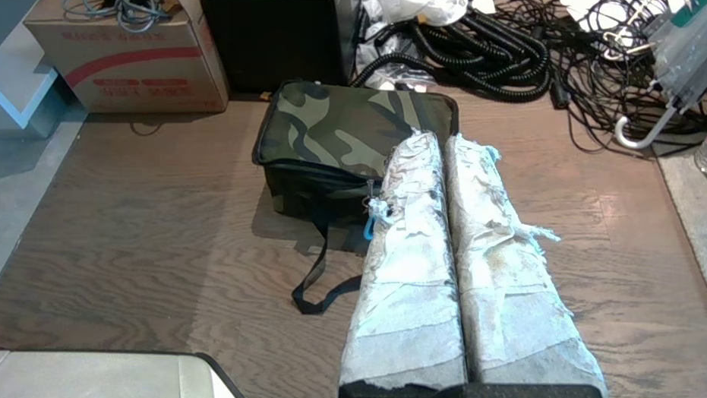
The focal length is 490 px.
What is the depth value of the wooden floor @ (139, 238)? No need to be exact. Reply in plain English. Maybe 0.92 metres.
does the soft rectangular green-brown-black camouflage bag @ (343, 132) sit further than 0.32 metres away from the lens
Return a boolean. true
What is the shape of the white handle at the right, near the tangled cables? Curved like a hook
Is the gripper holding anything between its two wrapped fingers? No, there is nothing held between the fingers.
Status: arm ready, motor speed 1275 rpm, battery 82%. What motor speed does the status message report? 1275 rpm
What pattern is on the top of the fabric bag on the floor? Camouflage
